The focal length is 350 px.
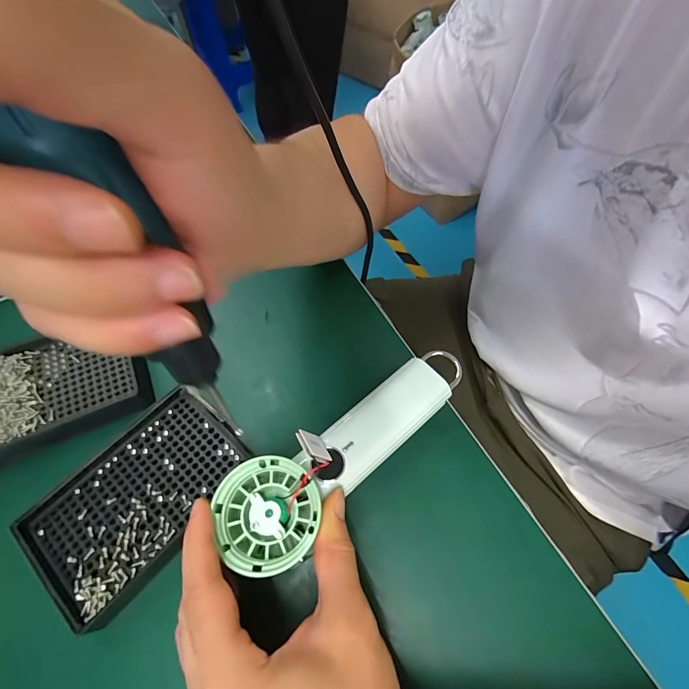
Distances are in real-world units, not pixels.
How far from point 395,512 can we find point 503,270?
24.1cm

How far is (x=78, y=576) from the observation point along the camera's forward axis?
22.0 centimetres

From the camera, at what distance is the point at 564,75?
0.696 feet

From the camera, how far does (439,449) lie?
0.264 metres

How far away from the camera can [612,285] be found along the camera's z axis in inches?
9.89

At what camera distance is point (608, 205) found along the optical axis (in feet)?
0.762

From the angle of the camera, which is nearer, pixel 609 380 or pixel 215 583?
pixel 215 583

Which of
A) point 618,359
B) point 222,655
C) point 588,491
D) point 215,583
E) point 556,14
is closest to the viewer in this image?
point 222,655

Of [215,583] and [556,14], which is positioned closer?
[215,583]

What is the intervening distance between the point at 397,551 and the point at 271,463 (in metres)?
0.115

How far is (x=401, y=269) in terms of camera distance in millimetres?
1374

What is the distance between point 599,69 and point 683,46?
3.4 cm

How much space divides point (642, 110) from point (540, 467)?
1.079 feet

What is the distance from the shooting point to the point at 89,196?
84mm

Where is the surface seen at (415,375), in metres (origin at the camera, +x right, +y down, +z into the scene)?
(0.052, 0.024, 0.251)

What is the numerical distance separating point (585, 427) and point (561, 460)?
0.090 meters

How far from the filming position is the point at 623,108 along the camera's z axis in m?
0.200

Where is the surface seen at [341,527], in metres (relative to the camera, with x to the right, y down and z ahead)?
(-0.001, 0.105, 0.195)

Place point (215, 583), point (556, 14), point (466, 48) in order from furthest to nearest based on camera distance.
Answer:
point (466, 48) → point (556, 14) → point (215, 583)

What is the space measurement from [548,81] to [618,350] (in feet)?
0.625

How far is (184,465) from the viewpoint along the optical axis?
252 mm

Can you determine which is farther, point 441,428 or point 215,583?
point 441,428

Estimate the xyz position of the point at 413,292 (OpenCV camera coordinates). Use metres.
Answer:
(0.107, -0.077, 0.536)
